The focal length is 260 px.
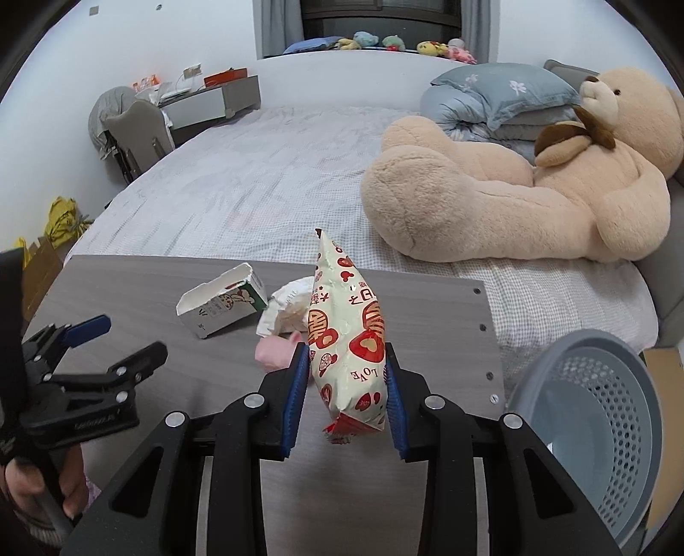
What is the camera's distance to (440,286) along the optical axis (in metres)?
0.264

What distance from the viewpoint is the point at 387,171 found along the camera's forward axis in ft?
1.020

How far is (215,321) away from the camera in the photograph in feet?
0.707

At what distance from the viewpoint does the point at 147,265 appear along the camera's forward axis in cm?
30.2

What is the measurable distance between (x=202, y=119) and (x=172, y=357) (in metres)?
1.506

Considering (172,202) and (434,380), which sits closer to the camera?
(434,380)

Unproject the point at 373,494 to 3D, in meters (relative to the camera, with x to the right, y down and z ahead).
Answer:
(0.021, 0.142, 0.144)

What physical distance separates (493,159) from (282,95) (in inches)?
56.72

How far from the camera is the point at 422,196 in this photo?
30.5cm

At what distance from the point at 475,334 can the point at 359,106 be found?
1.608 metres

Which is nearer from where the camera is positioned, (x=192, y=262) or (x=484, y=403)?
(x=484, y=403)

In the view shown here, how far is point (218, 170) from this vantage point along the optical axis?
71.6 cm

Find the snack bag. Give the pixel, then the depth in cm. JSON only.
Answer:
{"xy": [347, 337], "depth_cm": 11.1}

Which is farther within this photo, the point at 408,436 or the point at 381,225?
the point at 381,225

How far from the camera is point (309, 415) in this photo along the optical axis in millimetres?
185

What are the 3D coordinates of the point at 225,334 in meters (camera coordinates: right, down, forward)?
(-0.113, 0.041, 0.232)

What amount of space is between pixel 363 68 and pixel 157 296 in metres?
1.618

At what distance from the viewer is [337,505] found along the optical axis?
0.456 ft

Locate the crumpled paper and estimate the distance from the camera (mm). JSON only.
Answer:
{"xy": [285, 310], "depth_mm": 209}

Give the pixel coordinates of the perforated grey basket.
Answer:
[598,423]

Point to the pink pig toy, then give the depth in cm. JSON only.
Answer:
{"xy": [276, 354], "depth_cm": 18.5}
